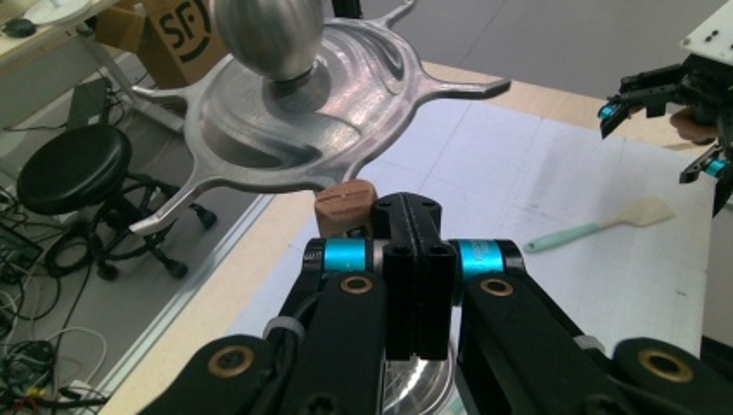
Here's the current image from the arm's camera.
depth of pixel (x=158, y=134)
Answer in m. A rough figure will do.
About 1.74 metres.
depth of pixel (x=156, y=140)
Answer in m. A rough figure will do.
About 1.71 metres.
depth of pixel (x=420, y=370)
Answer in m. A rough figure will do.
About 0.43 metres.
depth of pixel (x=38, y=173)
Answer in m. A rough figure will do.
About 1.03 metres.
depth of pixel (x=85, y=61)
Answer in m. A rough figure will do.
About 1.56 metres.
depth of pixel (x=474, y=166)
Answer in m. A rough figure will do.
About 0.59 metres.
